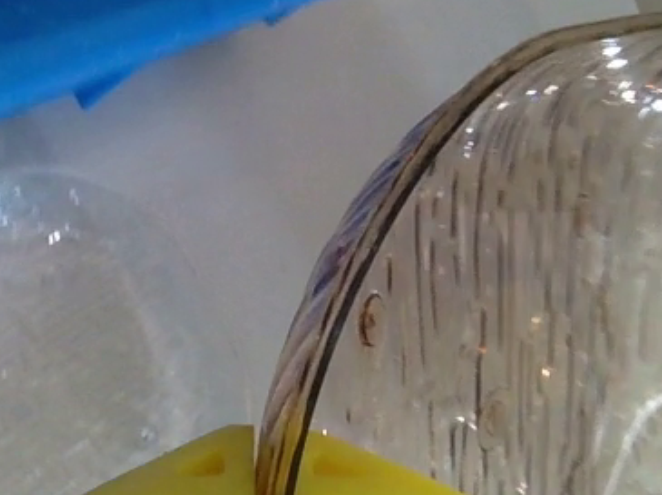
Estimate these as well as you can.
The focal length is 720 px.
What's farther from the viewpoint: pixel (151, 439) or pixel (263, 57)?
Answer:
Pixel (263, 57)
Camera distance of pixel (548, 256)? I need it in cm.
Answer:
15 cm
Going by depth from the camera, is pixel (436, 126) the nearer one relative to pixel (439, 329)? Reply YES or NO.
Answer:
YES
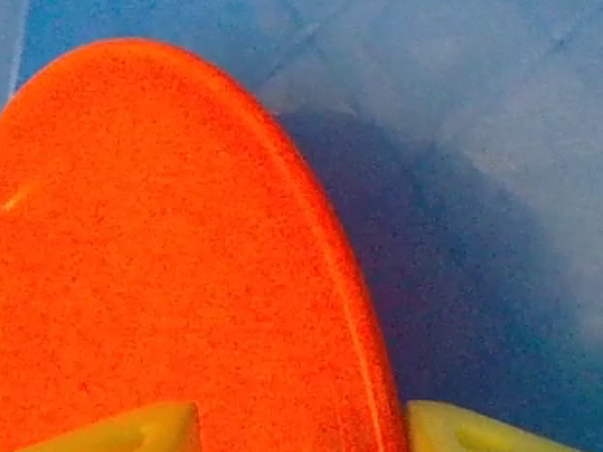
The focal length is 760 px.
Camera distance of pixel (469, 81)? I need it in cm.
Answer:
13 cm
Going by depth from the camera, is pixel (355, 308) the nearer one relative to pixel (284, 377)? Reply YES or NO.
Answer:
YES
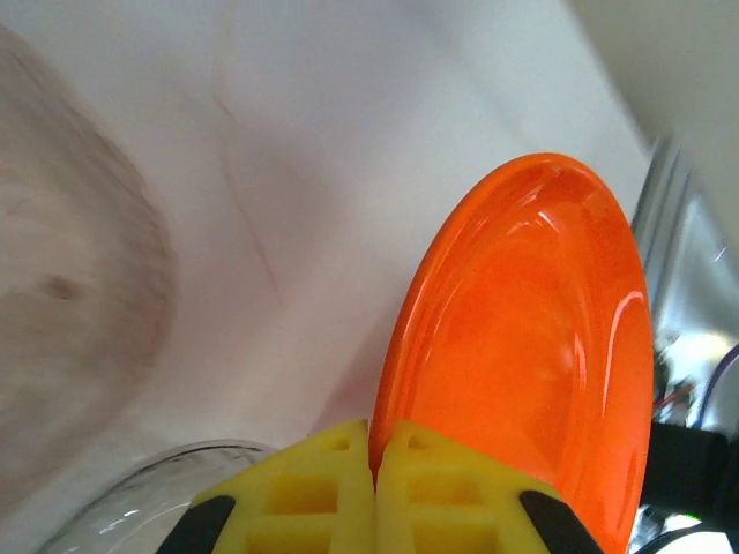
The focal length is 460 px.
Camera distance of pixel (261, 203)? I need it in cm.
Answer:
19 cm
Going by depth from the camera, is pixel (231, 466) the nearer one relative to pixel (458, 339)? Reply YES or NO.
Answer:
NO
